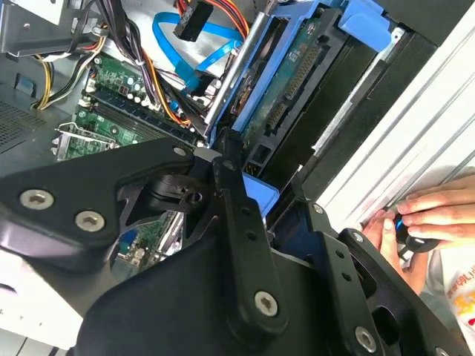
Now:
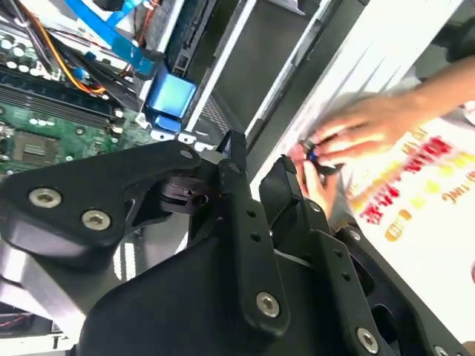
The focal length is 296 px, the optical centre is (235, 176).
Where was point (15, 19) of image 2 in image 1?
[136, 60]
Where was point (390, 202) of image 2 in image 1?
out of view
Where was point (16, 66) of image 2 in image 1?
[133, 97]
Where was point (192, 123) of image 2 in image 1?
hidden
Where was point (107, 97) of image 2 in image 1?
[193, 130]
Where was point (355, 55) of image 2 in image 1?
[460, 119]
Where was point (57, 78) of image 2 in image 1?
[157, 109]
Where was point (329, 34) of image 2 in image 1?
[393, 74]
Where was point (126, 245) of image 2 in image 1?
hidden
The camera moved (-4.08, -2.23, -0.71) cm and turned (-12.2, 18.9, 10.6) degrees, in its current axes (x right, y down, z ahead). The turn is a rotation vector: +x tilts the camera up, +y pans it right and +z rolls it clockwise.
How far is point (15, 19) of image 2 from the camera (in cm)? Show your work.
Same point in image 1: (136, 60)
Lens distortion: small
With the camera's turn undone = (136, 60) rotated by (12.2, -18.9, -10.6) degrees = (-51, -19)
Shift in x = -51 - 15 = -66 px
Pixels from centre = -51 - 235 = -286 px
Depth = (focal length × move right - pixels from centre × move ahead) / shift = (296 × (-4.08) - (-286) × (-0.71)) / (-66) = (-1207.68 - 203.06) / (-66) = -1410.74 / (-66) = 21.4 cm
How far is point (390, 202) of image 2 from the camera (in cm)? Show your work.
Same point in image 1: out of view, so can't triangulate
Depth ≈ 65.9 cm
